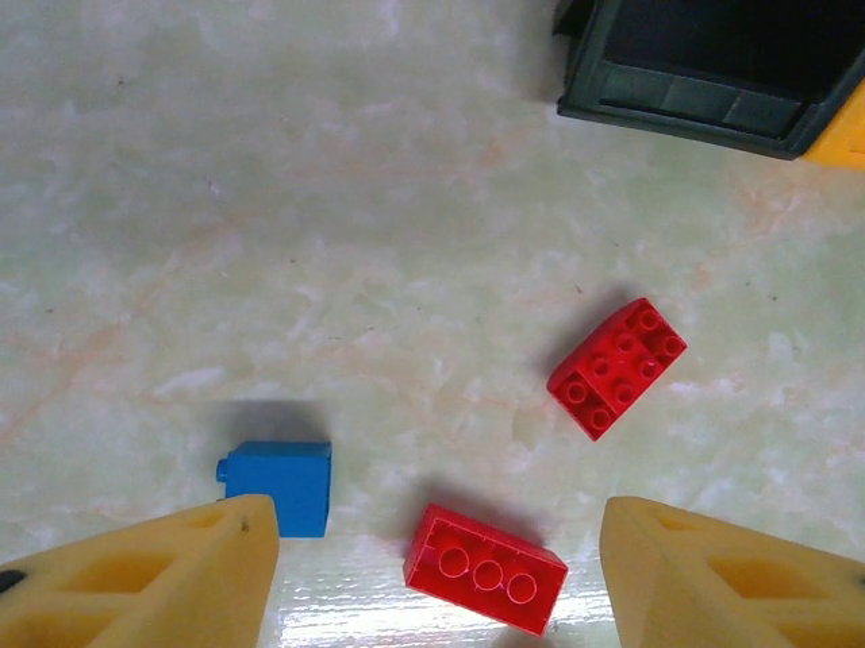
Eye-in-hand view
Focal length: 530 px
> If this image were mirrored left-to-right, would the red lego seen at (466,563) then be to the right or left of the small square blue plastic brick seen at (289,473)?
left
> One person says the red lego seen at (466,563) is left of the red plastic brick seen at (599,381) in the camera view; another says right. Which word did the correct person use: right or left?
left
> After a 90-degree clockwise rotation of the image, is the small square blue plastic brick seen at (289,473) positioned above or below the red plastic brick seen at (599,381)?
above
